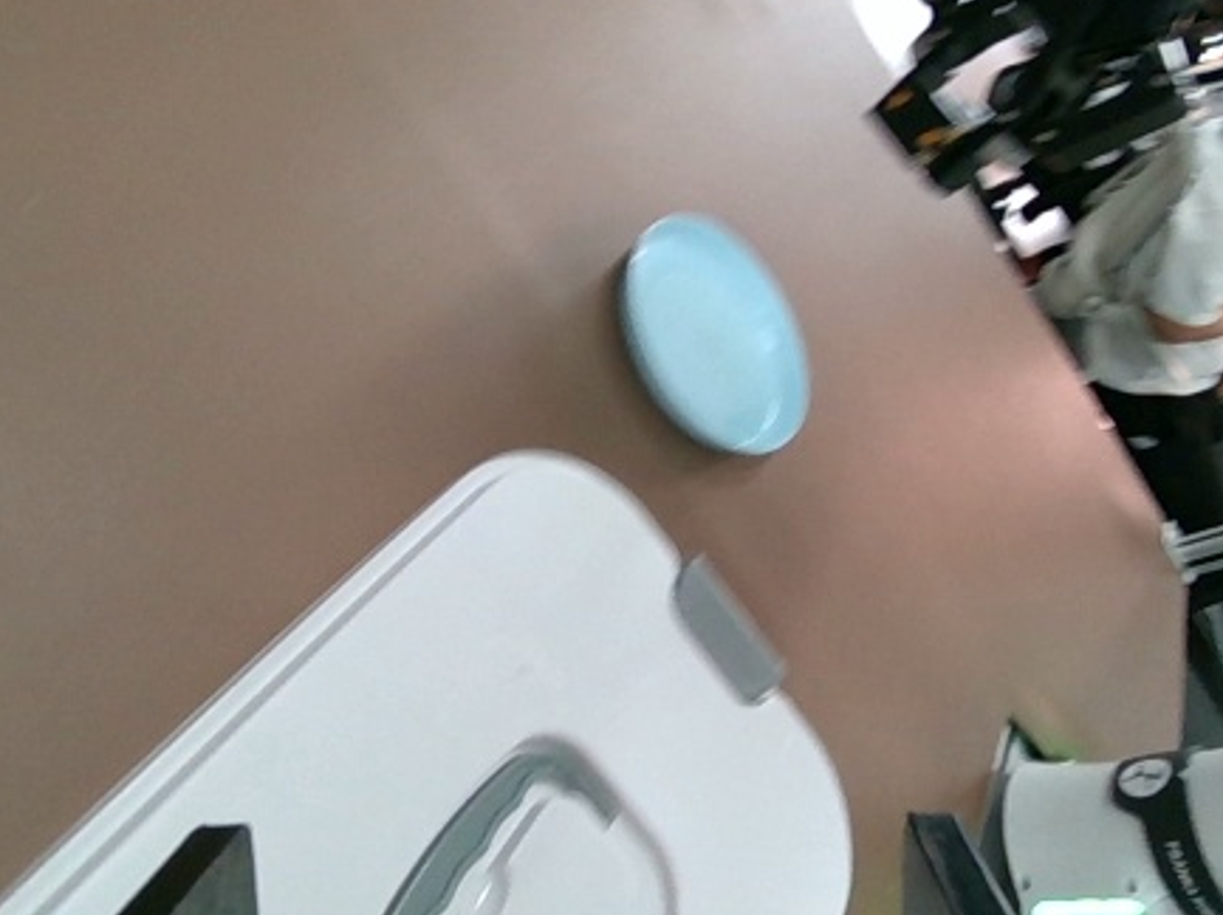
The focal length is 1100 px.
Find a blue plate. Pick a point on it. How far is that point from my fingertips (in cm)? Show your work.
Where the fingertips would meet: at (586, 841), depth ≈ 16.4 cm
Blue plate: at (713, 331), depth ≈ 75.9 cm
Ahead = object depth - fingertip depth = 75.9 - 16.4 = 59.5 cm
Right of the fingertips ≈ 5.0 cm
Down from the fingertips ≈ -12.9 cm
Straight-line distance = sqrt(ahead^2 + right^2 + down^2) = sqrt(59.5^2 + 5.0^2 + (-12.9)^2) = 61.1 cm
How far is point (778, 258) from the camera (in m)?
0.901
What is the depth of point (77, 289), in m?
0.458
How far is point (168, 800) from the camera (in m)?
0.385
